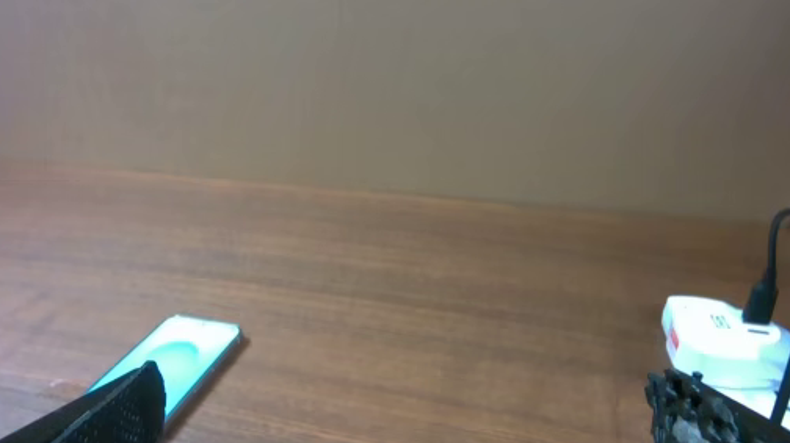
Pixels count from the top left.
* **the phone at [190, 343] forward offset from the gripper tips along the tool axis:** 0.229 m
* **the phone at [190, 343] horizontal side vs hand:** Left
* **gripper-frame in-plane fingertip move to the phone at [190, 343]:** 0.166 m left, then 0.178 m down
